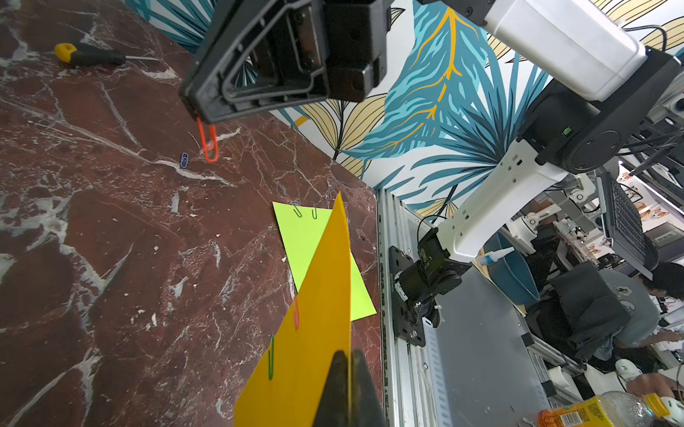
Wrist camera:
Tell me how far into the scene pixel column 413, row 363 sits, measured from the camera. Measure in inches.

18.8 in

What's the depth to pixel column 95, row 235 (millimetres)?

299 mm

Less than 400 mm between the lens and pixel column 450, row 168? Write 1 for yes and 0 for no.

0

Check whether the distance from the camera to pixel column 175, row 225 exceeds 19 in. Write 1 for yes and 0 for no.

0

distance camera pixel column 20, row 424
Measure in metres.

0.207 m

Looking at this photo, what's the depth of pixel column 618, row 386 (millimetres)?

794 mm

